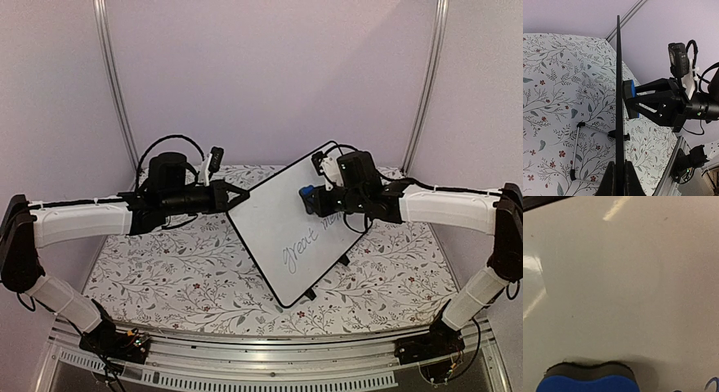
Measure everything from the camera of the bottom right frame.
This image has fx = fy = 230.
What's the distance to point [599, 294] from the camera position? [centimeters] The camera is 8.8cm from point [599, 294].
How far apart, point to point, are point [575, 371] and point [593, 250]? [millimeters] Around 46mm, point to point.
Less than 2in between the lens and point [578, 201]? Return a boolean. False
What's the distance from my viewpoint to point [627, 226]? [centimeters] Around 8.4cm.
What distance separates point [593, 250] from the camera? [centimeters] Its depth is about 8.4cm.
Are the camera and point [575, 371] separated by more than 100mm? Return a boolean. False
